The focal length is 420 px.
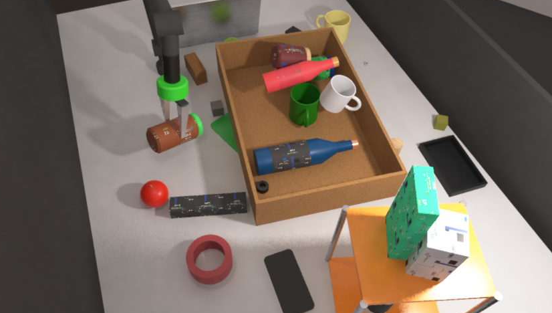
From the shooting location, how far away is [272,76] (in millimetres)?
1232

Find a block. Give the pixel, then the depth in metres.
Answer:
(196, 68), 1.359 metres

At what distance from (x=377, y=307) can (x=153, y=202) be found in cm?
60.2

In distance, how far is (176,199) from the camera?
1.100 m

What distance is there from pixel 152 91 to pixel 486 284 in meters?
1.096

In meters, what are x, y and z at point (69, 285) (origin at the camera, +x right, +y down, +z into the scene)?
(-0.386, 0.241, 0.775)

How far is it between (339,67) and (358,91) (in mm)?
158

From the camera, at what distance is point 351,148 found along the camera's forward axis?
47.52 inches

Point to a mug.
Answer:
(301, 110)

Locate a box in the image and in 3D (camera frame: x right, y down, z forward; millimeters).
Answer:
[411, 212], at (214, 88, 657)

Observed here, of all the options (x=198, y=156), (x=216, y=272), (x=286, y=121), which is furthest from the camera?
(x=286, y=121)

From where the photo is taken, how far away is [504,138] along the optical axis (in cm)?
117.5

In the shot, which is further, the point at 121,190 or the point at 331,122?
the point at 331,122

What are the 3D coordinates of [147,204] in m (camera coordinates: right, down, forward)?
(-0.336, 0.125, 1.086)

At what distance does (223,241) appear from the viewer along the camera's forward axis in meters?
1.025

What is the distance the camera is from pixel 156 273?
1.022 metres

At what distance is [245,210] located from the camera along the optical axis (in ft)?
3.645

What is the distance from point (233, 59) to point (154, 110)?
312mm

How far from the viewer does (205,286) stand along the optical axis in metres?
1.007
